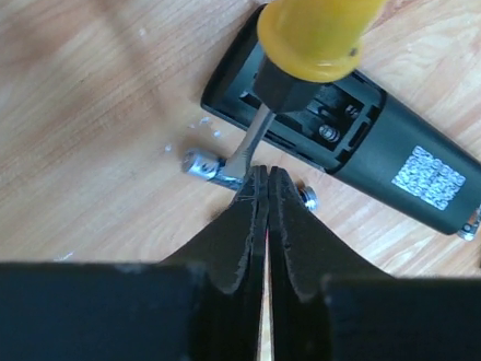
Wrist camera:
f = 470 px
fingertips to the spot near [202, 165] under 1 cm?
No
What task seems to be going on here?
Someone seems to be using a tool to work on a dark device with an open compartment.
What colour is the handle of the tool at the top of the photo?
The handle is yellow.
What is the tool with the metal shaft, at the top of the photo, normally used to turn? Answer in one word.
Screws
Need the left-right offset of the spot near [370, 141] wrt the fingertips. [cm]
Just about 3.9 cm to the right.
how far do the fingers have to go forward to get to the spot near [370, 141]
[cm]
2.8 cm in the pointing direction.
